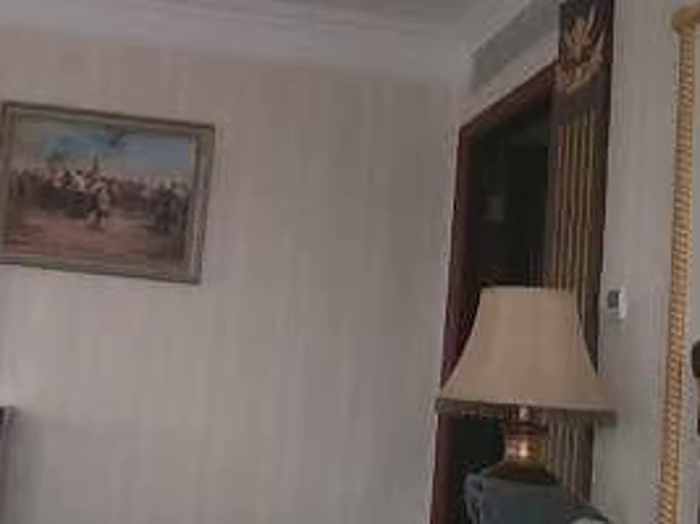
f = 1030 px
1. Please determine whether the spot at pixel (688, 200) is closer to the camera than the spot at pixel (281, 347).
Yes
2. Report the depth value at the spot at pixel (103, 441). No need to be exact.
~3.6 meters
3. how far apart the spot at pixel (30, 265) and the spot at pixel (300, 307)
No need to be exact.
~1.0 meters
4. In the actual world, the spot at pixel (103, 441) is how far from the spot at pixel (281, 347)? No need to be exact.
~0.7 meters
